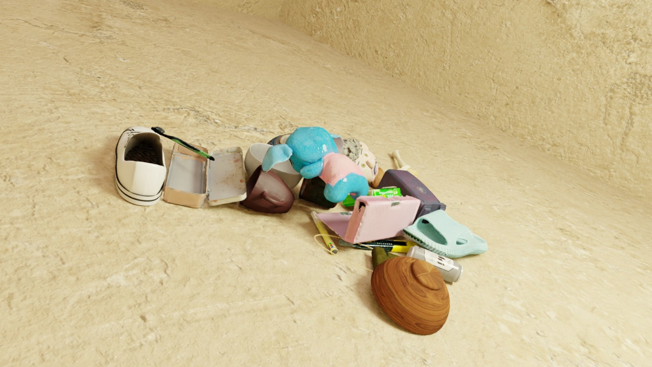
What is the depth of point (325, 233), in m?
0.92
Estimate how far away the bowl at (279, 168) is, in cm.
102.6
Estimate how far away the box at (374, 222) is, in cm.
97.0
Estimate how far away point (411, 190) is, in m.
1.08
